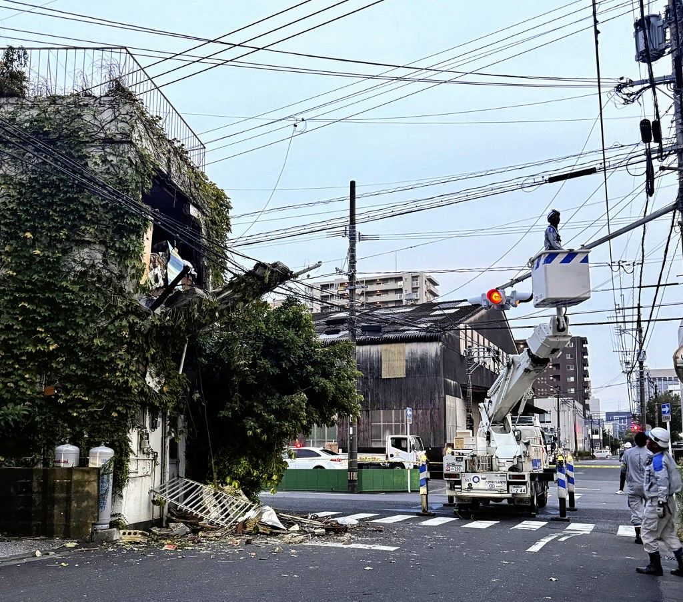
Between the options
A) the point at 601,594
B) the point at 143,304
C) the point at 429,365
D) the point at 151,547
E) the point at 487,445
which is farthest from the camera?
the point at 429,365

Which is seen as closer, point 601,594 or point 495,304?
point 601,594

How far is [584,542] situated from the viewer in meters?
13.9

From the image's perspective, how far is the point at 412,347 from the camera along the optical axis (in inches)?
1606

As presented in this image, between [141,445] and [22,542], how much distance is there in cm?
301

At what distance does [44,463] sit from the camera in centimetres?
1396

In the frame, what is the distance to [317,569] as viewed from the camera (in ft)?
33.9

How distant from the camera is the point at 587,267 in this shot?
35.2ft

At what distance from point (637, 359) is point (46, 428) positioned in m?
31.6

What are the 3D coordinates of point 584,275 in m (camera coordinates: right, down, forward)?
(3.58, -0.37, 10.68)

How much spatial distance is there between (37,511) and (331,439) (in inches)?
1204

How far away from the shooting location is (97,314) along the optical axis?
14344 mm

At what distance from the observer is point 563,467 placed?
762 inches

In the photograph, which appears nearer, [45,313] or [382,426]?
[45,313]

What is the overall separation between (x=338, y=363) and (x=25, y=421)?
7265mm

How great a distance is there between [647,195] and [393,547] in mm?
7791

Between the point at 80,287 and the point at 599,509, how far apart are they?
1578cm

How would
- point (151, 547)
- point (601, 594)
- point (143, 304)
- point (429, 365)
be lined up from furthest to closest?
point (429, 365)
point (143, 304)
point (151, 547)
point (601, 594)

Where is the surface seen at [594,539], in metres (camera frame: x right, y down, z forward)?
(5.06, 4.76, 14.52)

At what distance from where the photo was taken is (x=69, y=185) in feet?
48.5

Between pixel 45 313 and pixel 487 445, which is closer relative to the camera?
pixel 45 313

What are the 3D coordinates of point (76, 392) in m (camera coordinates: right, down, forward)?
(-5.11, 1.76, 13.98)

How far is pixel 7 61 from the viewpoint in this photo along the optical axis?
53.8 ft
